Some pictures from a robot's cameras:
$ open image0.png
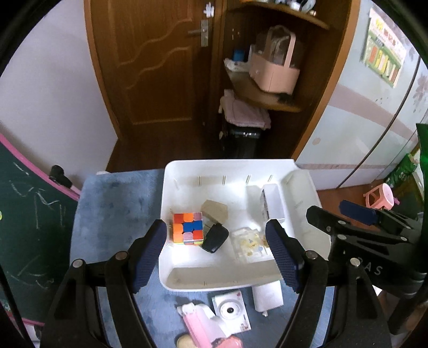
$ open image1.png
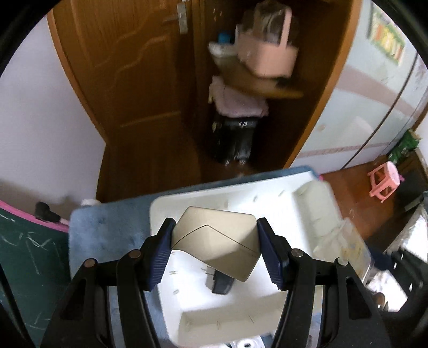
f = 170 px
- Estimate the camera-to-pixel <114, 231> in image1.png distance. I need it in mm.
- It's roughly 286 millimetres from the lens.
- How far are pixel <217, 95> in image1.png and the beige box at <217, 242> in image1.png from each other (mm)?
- Roughly 830 millimetres.
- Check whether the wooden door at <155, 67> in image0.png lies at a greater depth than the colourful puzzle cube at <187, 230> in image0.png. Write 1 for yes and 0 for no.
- 1
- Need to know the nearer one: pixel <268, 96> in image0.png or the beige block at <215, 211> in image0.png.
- the beige block at <215, 211> in image0.png
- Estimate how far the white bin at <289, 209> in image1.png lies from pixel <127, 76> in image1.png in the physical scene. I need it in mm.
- Just about 1070 millimetres.
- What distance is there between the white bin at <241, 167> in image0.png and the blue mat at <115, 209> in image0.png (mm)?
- I'd say 305 millimetres.
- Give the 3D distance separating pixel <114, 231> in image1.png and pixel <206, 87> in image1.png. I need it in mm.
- Just about 976 millimetres.
